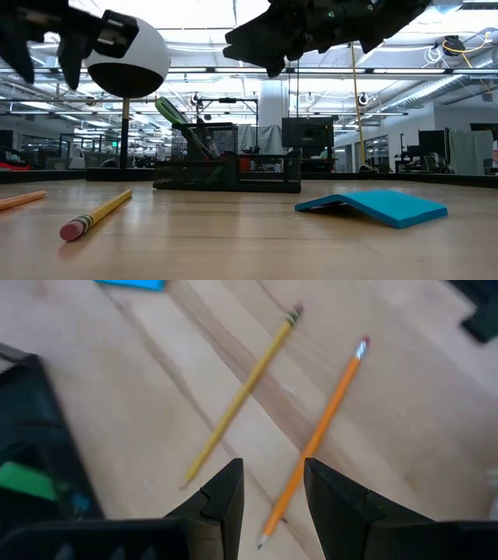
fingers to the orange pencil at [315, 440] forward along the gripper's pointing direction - 8 centimetres.
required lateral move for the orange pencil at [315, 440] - Right.
